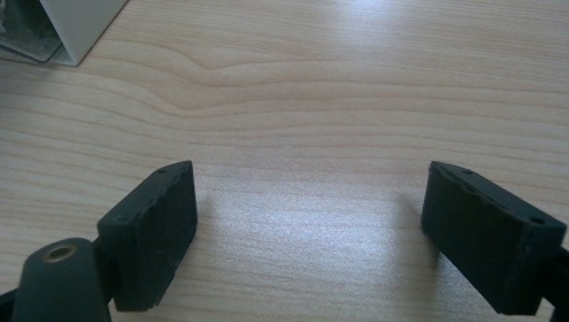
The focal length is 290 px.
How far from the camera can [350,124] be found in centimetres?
12.5

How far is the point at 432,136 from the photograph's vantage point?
12.3 centimetres

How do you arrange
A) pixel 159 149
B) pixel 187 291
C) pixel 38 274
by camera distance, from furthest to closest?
pixel 159 149 > pixel 187 291 > pixel 38 274

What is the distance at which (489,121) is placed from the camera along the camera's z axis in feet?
0.41

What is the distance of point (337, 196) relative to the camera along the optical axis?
0.11 m

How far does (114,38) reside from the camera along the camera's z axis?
15.0 centimetres

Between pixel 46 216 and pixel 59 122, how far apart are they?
4.3cm

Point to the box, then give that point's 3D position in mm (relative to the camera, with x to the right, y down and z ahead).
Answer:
(74, 26), at (-97, -62, 134)

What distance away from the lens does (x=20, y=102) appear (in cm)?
13.1

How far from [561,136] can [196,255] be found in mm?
155

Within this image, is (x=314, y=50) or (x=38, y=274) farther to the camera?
(x=314, y=50)

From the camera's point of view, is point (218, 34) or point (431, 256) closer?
point (431, 256)

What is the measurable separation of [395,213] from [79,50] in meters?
0.16

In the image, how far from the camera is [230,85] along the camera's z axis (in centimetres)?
13.5

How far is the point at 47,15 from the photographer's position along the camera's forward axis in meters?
0.12

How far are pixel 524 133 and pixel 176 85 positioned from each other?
0.15 m

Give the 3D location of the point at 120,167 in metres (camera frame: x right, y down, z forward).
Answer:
(-0.065, 0.003, 0.115)

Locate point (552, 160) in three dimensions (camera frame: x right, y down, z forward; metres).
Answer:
(0.109, 0.000, 0.118)
